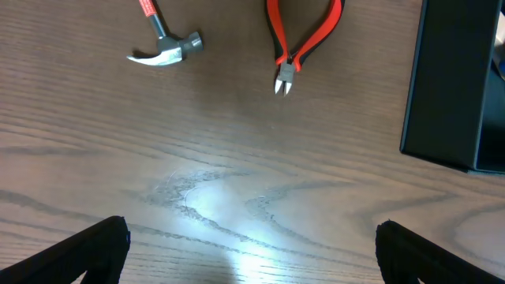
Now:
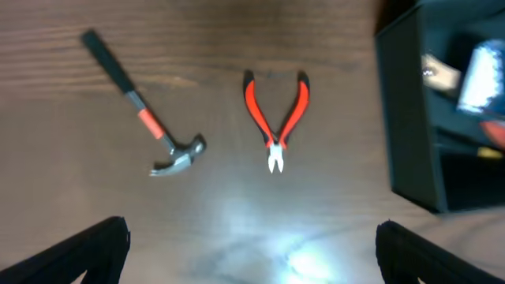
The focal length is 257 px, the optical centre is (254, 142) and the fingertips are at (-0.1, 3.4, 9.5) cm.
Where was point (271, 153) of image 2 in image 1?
[280, 72]
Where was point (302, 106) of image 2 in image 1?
[330, 24]
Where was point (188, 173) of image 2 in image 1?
[175, 71]
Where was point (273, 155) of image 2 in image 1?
[282, 74]
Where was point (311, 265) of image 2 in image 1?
[292, 218]
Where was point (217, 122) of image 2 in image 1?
[224, 21]
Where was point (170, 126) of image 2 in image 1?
[165, 11]
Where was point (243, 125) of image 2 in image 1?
[254, 33]
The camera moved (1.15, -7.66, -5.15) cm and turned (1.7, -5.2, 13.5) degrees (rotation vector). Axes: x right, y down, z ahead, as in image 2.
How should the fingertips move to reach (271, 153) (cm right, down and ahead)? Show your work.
Same point in image 1: (280, 72)
Lens distortion: small
With the camera's turn undone = (280, 72) rotated by (-1.7, 5.2, -13.5) degrees = (287, 73)
Disparity in y = 73 - 153 = -80 px
Pixels from centre = 73 - 142 = -69 px
Depth = (focal length * move down - pixels from centre * move ahead) / disparity = (257 * (-7.66) - (-69) * (-5.15)) / (-80) = (-1968.62 - 355.35) / (-80) = -2323.97 / (-80) = 29.0 cm
Right of the camera = (x - centre x) * depth / focal length = (271 - 254) * 29.0 / 257 = 1.9 cm
Down from the camera = (y - centre y) * depth / focal length = (153 - 142) * 29.0 / 257 = 1.2 cm
From the fingertips = (right, down, depth) - fingertips = (1.9, 1.2, 29.0) - (-0.1, 3.4, 9.5) = (2.0, -2.2, 19.5) cm
Between the fingers? no
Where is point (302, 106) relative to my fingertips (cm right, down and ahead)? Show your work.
Same point in image 1: (330, 24)
Lens distortion: small
With the camera's turn undone = (330, 24) rotated by (-1.7, 5.2, -13.5) degrees = (325, 13)
Disparity in y = 13 - 106 = -93 px
Pixels from centre = 13 - 142 = -129 px
Depth = (focal length * move down - pixels from centre * move ahead) / disparity = (257 * (-7.66) - (-129) * (-5.15)) / (-93) = (-1968.62 - 664.35) / (-93) = -2632.97 / (-93) = 28.3 cm
Right of the camera = (x - centre x) * depth / focal length = (302 - 254) * 28.3 / 257 = 5.3 cm
Down from the camera = (y - centre y) * depth / focal length = (106 - 142) * 28.3 / 257 = -4.0 cm
From the fingertips = (right, down, depth) - fingertips = (5.3, -4.0, 28.3) - (-0.1, 3.4, 9.5) = (5.4, -7.4, 18.8) cm
Between the fingers? no
